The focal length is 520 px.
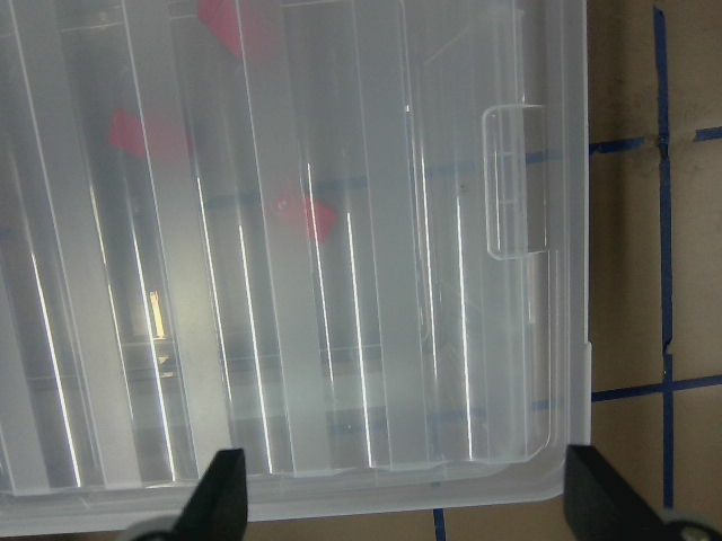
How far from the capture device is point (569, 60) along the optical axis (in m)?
0.281

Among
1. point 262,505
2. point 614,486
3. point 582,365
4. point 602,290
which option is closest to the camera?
point 614,486

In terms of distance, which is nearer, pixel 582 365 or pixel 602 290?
pixel 582 365

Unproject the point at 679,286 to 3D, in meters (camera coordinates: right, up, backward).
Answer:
(0.297, -0.019, -0.495)

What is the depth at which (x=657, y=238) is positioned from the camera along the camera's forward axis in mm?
486

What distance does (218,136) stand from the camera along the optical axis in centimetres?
33.2

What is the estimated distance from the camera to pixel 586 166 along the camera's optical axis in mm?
295

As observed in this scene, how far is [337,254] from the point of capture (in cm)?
34.1

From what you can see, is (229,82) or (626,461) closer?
(229,82)

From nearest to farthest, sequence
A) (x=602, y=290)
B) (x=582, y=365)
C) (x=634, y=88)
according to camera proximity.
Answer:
(x=582, y=365) < (x=634, y=88) < (x=602, y=290)

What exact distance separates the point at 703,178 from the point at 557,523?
37.0 centimetres

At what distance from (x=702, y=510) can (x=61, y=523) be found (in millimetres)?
596

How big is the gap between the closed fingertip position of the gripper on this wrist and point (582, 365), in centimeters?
19.4

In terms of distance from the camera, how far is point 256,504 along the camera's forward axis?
0.356m

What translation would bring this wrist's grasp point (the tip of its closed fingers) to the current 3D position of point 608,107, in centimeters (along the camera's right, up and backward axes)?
(20.3, 20.2, -30.3)

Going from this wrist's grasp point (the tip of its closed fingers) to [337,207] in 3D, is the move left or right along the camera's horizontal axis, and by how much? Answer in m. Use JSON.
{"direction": "left", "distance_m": 0.030}

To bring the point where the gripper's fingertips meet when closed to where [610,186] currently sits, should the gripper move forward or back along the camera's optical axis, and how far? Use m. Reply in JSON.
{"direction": "forward", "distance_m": 0.316}

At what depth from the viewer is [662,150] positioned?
470mm

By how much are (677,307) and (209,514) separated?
50.9 cm

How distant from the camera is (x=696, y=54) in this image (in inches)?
17.90

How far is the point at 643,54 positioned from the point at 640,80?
2.2 centimetres

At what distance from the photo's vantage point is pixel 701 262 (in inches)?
19.33

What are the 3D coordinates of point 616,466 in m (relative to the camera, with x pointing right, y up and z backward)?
(0.254, -0.203, -0.530)

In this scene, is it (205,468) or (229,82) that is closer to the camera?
(229,82)

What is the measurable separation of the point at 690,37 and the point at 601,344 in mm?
286

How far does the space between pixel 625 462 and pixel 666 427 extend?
54 millimetres

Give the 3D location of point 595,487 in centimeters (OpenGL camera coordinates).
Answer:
(5.5, -5.3, -12.6)
